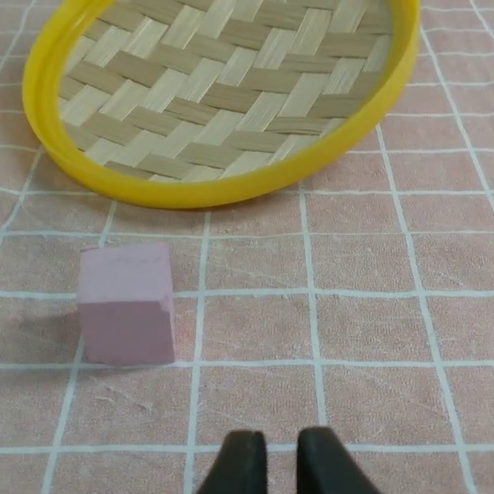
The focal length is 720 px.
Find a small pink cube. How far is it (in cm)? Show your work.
Pixel: (126, 285)
Edge pixels: (123, 246), (128, 365)
Size in pixels = √((128 - 123)² + (365 - 246)²) = 119 px
Physical size ≈ 4.8 cm
Distance = focal length × physical size / size in pixels = 720 × 4.8 / 119 = 29.0 cm
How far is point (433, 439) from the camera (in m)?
0.261
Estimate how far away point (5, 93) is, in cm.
45.2
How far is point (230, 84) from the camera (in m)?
0.413
